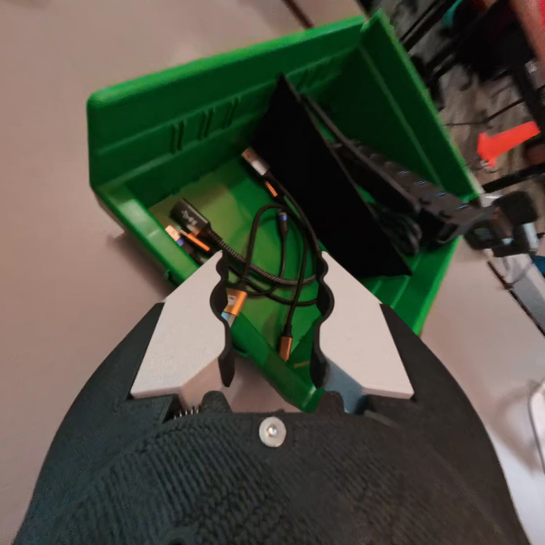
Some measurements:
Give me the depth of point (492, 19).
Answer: About 105.1 cm
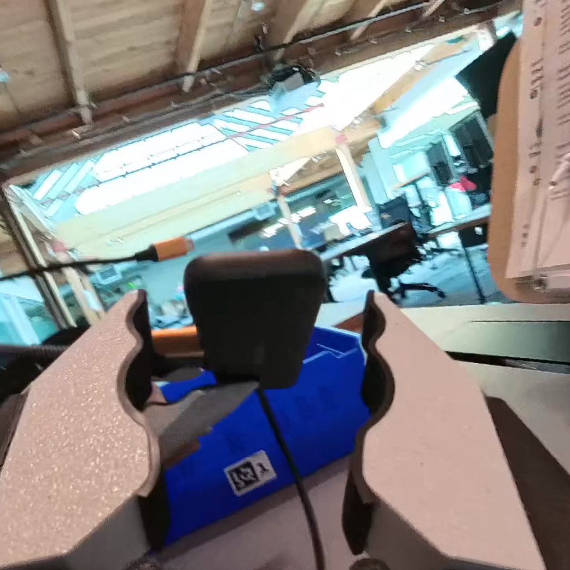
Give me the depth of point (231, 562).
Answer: About 31.4 cm
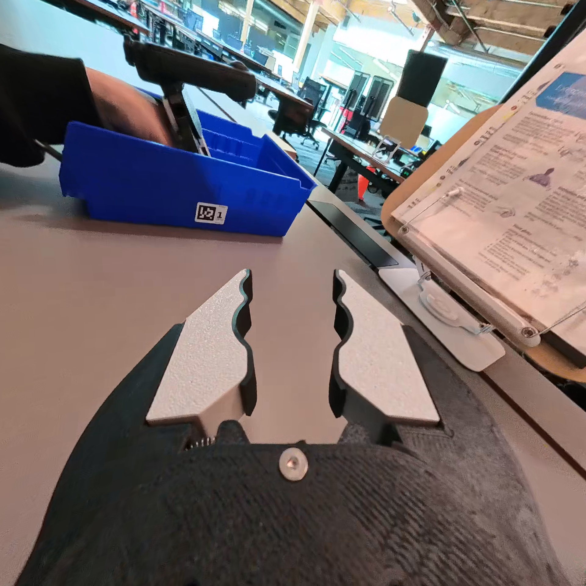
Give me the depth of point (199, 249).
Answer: About 31.9 cm
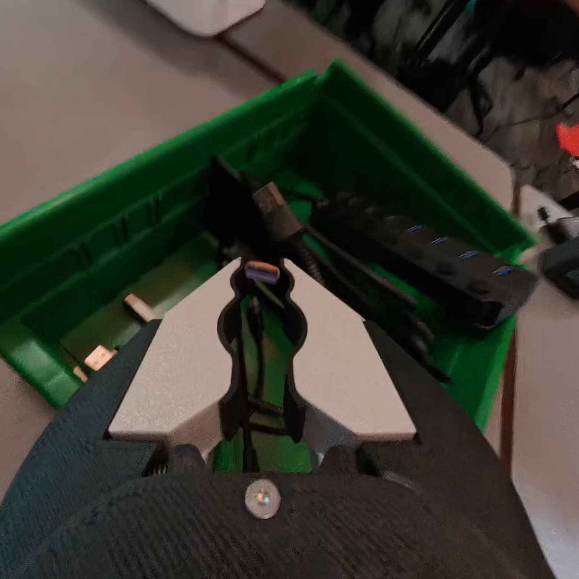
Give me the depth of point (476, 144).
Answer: About 50.2 cm
